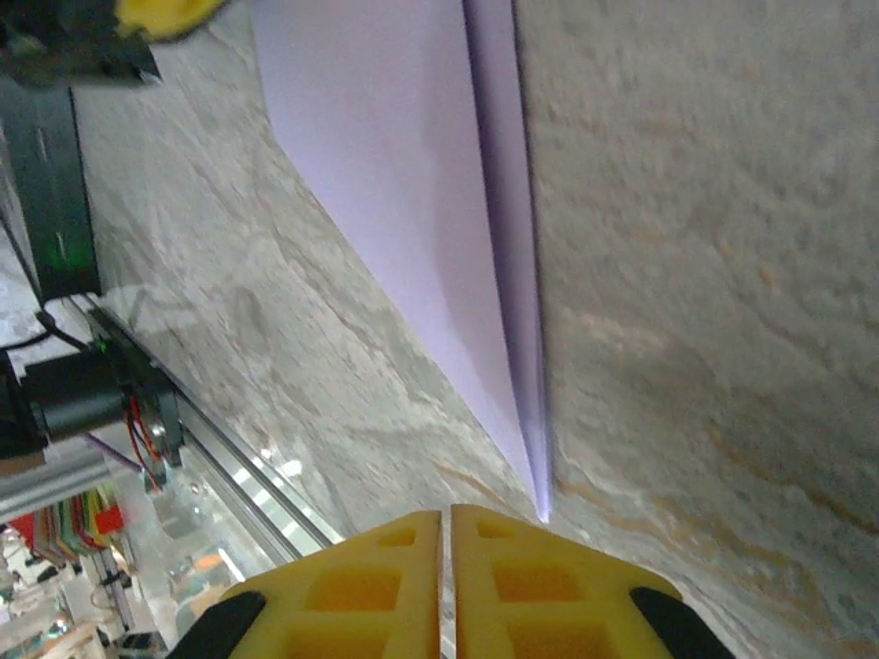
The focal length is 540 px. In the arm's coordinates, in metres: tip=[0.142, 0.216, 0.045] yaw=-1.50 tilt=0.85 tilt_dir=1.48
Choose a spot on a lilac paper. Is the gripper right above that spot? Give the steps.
Lilac paper: pixel (367, 81)
Where the gripper would land: (562, 462)
Error right in the image ≈ -0.058 m
Error up in the image ≈ 0.080 m
Image right, in the arm's axes = (cos(yaw), sin(yaw)) = (cos(-1.50), sin(-1.50)) = (0.071, -0.997)
Image up, in the arm's axes = (-sin(yaw), cos(yaw)) = (0.997, 0.071)
Move = error right · image right + error up · image up = -0.058 · (0.071, -0.997) + 0.080 · (0.997, 0.071) = (0.076, 0.064) m
Goal = tip + move = (0.142, 0.216) + (0.076, 0.064) = (0.218, 0.280) m
Length of the move = √(0.076² + 0.064²) = 0.099 m
Lined up (within 0.02 m)? 0.099 ≥ 0.02, so no
